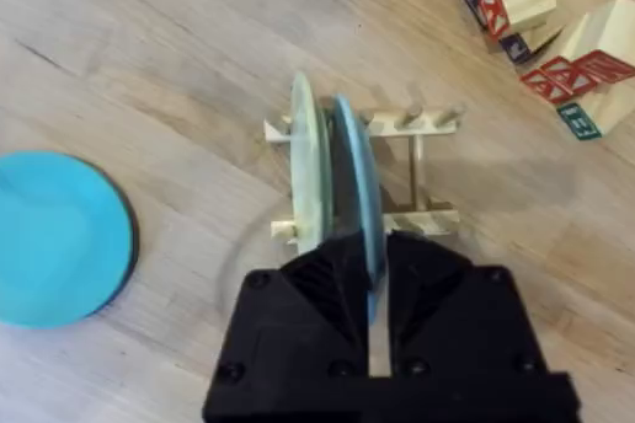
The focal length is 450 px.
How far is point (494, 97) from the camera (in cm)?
31.6
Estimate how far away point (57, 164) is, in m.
0.288
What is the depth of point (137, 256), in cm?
30.2
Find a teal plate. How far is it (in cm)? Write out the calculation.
Location: (55, 228)
Edges: (56, 153), (56, 326)
Size in the image = 326 - 153 = 173 px
True size: about 11.3 cm
Depth = focal length * true size / size in the image = 450 * 11.3 / 173 = 29.4 cm
